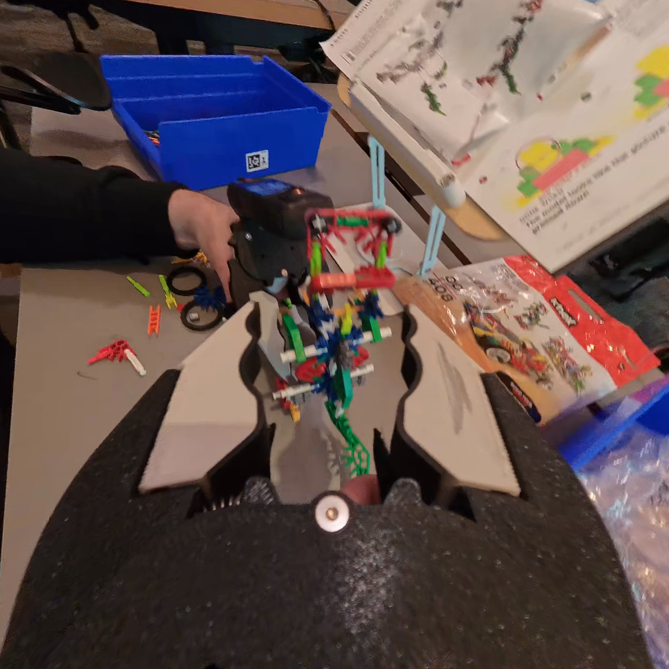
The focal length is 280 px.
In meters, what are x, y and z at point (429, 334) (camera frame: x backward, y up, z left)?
(-0.109, 0.000, -0.037)

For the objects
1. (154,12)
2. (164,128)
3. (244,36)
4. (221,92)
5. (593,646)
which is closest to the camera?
(593,646)

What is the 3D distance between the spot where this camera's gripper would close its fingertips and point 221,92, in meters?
0.63

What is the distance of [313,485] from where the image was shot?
26.0 cm

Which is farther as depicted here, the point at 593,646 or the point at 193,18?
the point at 193,18

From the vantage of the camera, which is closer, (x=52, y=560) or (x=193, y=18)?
(x=52, y=560)

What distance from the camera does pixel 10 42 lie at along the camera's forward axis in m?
2.08

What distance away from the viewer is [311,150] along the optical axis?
52.1 centimetres

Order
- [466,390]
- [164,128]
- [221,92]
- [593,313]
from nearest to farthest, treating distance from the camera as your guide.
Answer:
[466,390]
[164,128]
[593,313]
[221,92]

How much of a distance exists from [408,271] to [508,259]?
0.21 meters

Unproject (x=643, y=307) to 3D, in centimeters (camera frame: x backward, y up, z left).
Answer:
(-173.3, 16.7, -190.9)

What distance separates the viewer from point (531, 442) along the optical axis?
0.07 metres

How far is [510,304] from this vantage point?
43.1cm

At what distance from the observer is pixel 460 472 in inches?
2.46

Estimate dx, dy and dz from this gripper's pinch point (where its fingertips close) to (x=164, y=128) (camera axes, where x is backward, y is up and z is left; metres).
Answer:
(-0.201, 0.245, 0.214)

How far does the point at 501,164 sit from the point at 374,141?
18.9 centimetres

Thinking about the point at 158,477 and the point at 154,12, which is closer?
the point at 158,477

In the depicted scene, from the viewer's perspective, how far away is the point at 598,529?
5.3 cm

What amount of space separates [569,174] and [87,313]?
1.551ft

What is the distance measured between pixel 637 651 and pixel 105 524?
0.290 ft

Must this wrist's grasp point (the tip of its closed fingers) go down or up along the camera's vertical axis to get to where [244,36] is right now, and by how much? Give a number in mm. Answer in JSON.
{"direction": "up", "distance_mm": 708}

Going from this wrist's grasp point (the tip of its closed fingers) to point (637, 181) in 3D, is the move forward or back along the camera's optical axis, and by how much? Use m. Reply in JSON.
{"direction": "forward", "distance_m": 0.041}

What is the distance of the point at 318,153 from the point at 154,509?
0.67m

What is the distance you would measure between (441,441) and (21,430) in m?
0.35

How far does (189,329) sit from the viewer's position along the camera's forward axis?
0.32 metres

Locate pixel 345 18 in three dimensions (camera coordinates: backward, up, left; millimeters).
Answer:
(-711, 799, -29)

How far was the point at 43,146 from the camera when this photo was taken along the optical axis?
1.444ft
